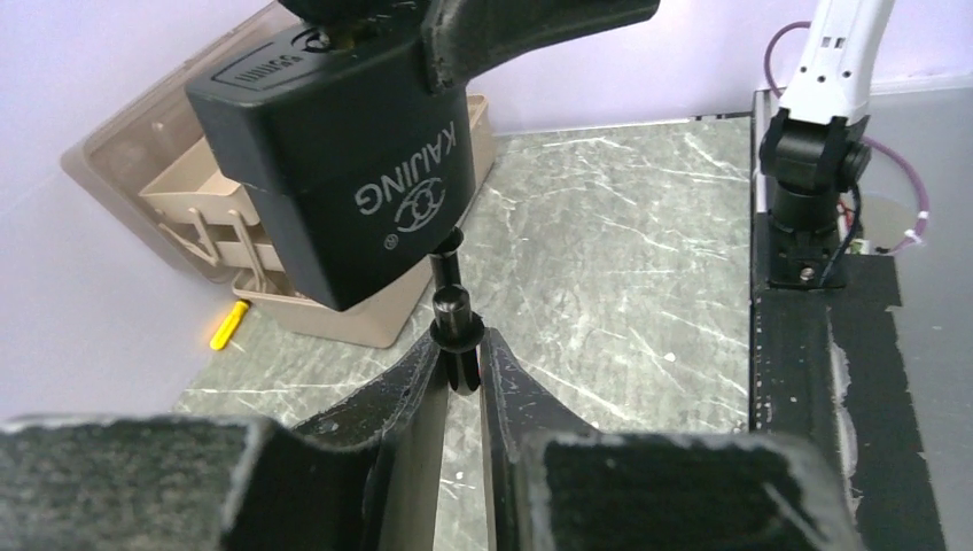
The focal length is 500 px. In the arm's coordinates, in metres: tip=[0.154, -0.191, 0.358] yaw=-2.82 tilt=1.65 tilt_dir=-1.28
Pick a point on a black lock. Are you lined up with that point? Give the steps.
Black lock: at (335, 137)
Going straight down, the gripper lands at: (465, 336)
Error right in the image ~ 0.007 m (measured parallel to the ground, though from here the point appears left of the landing spot)
Error up in the image ~ -0.019 m (measured parallel to the ground, though from here the point appears above the landing spot)
Image right, in the arm's axes = (cos(yaw), sin(yaw)) = (cos(-2.82), sin(-2.82)) = (-0.949, -0.316)
Image up, in the arm's axes = (-sin(yaw), cos(yaw)) = (0.316, -0.949)
Move = error right * image right + error up * image up = 0.007 * (-0.949, -0.316) + (-0.019) * (0.316, -0.949) = (-0.013, 0.016) m
New position = tip + move = (0.154, -0.191) + (-0.013, 0.016) = (0.141, -0.175) m
Distance to move = sqrt((-0.013)**2 + 0.016**2) = 0.021 m
Lined up (within 0.02 m)? 0.021 >= 0.02, so no
